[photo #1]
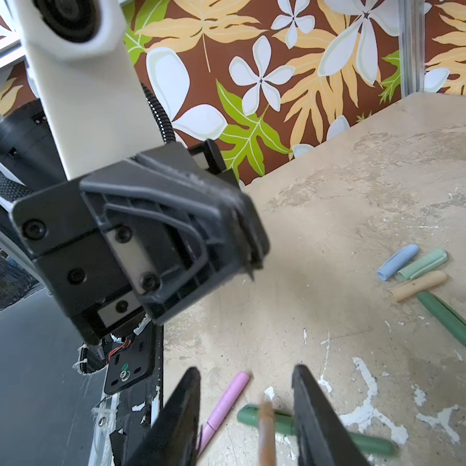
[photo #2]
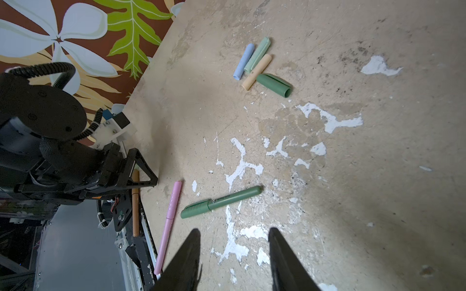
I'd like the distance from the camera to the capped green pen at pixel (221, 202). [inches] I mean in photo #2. 8.6 in
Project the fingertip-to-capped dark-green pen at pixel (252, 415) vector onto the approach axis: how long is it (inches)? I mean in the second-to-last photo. 3.8 in
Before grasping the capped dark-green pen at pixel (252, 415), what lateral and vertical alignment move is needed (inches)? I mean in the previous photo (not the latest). 0.4 in to the right and 7.3 in down
